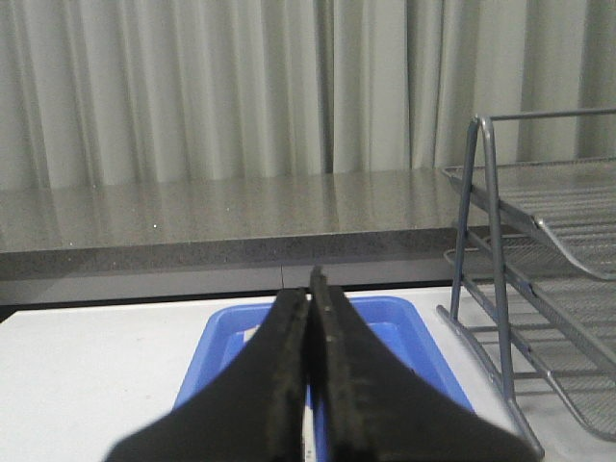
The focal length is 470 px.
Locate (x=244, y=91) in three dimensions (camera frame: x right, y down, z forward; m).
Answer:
(-0.176, -0.324, 1.302)

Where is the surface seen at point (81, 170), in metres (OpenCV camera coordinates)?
(-0.648, -0.111, 1.354)

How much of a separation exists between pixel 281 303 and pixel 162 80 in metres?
1.284

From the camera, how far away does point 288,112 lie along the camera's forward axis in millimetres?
1320

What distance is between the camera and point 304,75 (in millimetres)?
1266

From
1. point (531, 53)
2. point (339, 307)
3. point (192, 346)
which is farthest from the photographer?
point (531, 53)

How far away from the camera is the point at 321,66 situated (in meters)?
1.267

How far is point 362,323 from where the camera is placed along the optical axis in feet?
0.313

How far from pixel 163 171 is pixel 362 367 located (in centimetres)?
131.5

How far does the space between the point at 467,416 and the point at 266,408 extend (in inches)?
1.11

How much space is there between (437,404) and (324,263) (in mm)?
676

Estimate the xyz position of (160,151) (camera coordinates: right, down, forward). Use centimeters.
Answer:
(-40.9, -16.0, 130.4)

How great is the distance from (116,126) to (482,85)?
1007mm

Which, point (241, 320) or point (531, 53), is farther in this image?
point (531, 53)

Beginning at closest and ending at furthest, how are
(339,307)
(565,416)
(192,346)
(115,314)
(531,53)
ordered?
(339,307) < (565,416) < (192,346) < (115,314) < (531,53)

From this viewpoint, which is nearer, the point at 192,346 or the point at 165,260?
the point at 192,346

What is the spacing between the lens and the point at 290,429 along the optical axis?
0.071 meters

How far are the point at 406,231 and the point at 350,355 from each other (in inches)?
25.93

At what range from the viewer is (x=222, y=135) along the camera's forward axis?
51.34 inches

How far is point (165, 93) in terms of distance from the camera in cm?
128.4

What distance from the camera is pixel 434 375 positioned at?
466 millimetres

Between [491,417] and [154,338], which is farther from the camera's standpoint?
[154,338]

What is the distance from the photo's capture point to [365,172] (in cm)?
129.2
